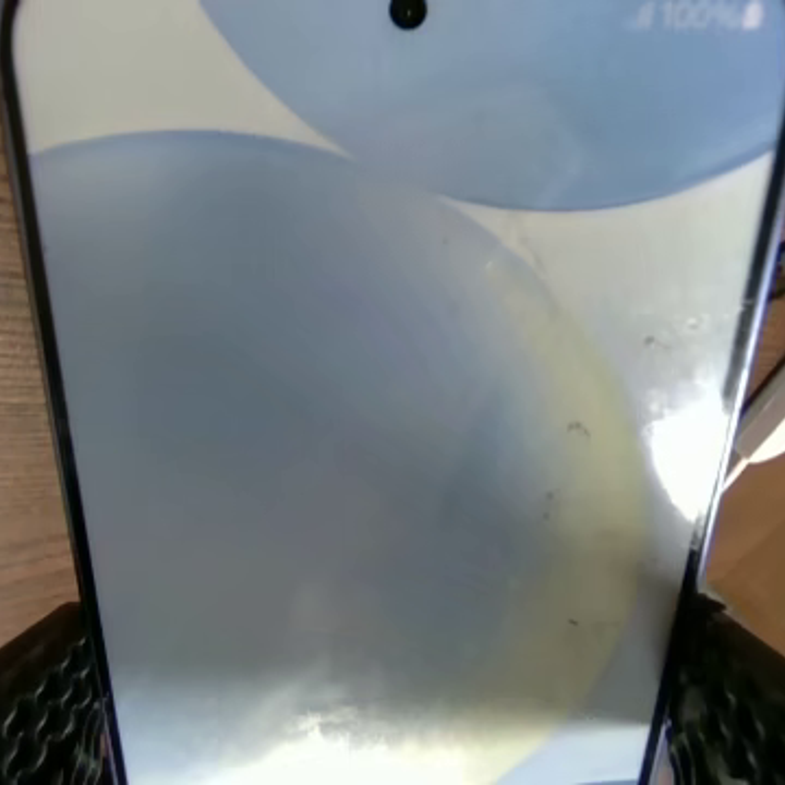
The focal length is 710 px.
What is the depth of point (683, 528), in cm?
7.8
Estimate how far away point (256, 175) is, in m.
0.060
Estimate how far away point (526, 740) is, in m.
0.095
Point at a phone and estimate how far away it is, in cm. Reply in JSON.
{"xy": [397, 216], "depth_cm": 6.2}
